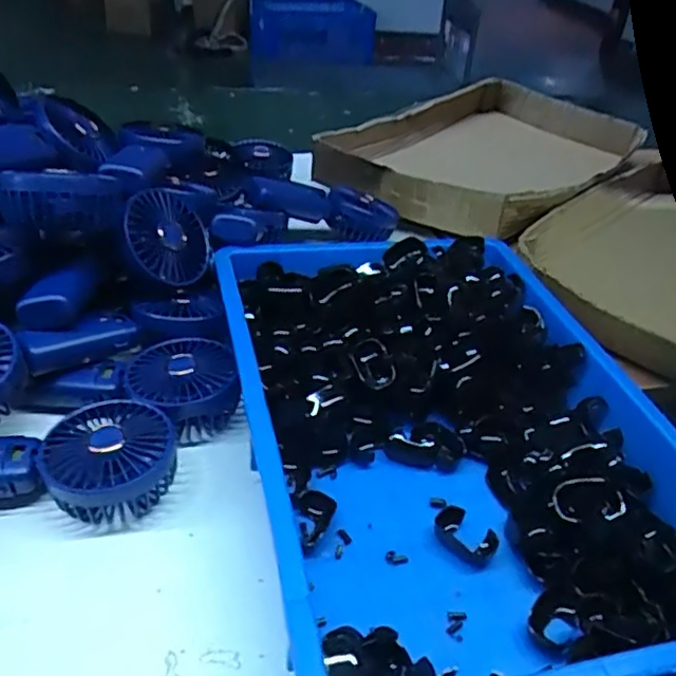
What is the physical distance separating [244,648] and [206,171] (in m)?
0.53

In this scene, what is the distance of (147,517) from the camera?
453 mm

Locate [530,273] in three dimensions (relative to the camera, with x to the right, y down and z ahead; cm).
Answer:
(18.9, -6.4, 65.4)

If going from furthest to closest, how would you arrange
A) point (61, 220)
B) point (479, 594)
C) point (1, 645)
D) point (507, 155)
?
point (507, 155), point (61, 220), point (479, 594), point (1, 645)

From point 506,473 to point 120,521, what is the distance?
0.28 meters

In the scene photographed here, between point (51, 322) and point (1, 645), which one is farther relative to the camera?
point (51, 322)

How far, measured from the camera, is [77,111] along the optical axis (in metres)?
0.66

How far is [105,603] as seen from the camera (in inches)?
15.68

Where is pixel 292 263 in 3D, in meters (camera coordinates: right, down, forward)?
(-0.043, -0.070, 0.623)

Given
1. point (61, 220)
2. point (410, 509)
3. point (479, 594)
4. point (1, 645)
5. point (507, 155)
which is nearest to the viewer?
point (1, 645)

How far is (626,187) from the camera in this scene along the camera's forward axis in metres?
0.99

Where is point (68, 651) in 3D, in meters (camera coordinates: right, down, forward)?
(-0.152, 0.176, 0.375)

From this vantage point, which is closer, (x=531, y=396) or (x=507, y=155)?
(x=531, y=396)

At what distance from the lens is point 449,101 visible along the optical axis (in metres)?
1.20

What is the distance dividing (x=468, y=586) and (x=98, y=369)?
32.1cm

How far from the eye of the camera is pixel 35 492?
17.96 inches

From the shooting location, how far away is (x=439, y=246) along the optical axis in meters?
0.66

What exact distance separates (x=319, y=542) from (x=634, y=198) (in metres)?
0.78

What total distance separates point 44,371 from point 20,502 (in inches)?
4.02

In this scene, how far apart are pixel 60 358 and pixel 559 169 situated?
3.241 ft

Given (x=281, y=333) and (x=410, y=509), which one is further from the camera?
(x=281, y=333)

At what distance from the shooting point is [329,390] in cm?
51.6

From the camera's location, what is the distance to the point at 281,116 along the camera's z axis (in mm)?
1423
